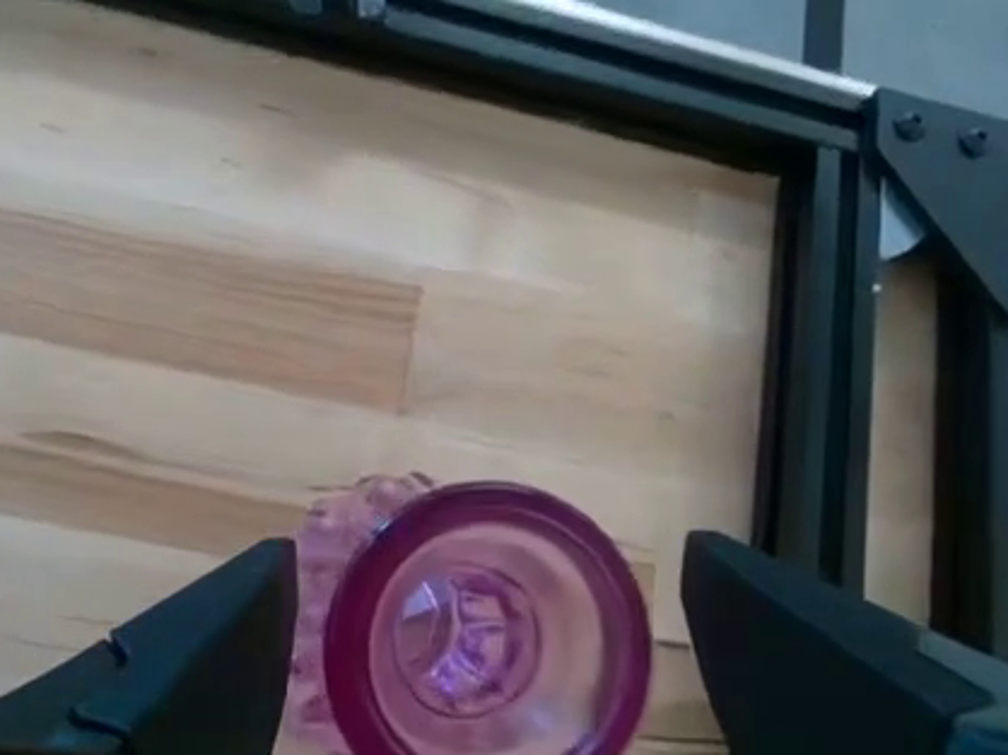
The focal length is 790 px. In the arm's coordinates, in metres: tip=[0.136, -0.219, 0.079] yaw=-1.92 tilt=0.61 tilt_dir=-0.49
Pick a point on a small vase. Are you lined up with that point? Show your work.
Small vase: pixel (481, 652)
Spot straight below the gripper: (493, 570)
Gap right in the image ≈ -0.004 m
Gap up in the image ≈ -0.011 m
Image right, in the arm's axes = (cos(yaw), sin(yaw)) = (cos(-1.92), sin(-1.92)) = (-0.342, -0.940)
Image up, in the arm's axes = (-sin(yaw), cos(yaw)) = (0.940, -0.342)
Move = gap right × image right + gap up × image up = -0.004 × (-0.342, -0.940) + (-0.011) × (0.940, -0.342) = (-0.009, 0.008) m
New position = tip + move = (0.136, -0.219) + (-0.009, 0.008) = (0.127, -0.211) m
Distance to move = √((-0.009)² + 0.008²) = 0.012 m
Lined up (within 0.02 m)? 0.012 < 0.02, so yes
